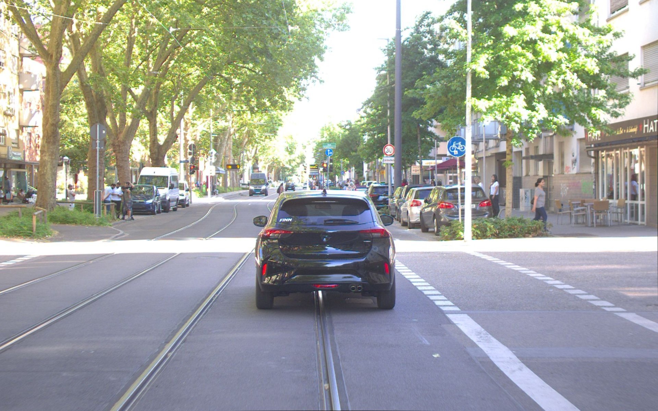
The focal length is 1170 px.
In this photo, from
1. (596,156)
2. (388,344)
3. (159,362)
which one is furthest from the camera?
(596,156)

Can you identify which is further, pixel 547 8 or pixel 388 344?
pixel 547 8

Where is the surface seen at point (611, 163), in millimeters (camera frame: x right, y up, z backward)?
(10248, 1342, -42308)

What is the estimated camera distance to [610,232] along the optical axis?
34802 mm

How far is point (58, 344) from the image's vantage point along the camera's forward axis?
11230 millimetres

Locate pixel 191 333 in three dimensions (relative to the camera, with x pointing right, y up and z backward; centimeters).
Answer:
(-139, -134, -1204)

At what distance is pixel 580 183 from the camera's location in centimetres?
4757

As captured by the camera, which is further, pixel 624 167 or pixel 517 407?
pixel 624 167

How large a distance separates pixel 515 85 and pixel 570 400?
82.1 ft

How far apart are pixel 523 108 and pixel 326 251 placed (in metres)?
19.0

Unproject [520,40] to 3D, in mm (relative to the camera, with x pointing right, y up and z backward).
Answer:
(5408, 4452, -32737)

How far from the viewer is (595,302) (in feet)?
50.0

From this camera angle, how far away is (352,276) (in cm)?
1328

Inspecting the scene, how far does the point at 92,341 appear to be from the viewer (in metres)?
11.4

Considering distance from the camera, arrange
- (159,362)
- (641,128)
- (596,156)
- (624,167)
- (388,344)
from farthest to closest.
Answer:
(596,156) → (624,167) → (641,128) → (388,344) → (159,362)

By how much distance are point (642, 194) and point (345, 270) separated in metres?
27.5

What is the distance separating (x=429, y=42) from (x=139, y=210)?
623 inches

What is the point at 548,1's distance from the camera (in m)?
32.3

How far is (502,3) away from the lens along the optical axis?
110 feet

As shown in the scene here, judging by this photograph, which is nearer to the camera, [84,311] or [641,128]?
[84,311]

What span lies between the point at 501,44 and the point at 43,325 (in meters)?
22.0

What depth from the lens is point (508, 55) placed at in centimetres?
3251

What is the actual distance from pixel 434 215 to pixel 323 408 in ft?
102
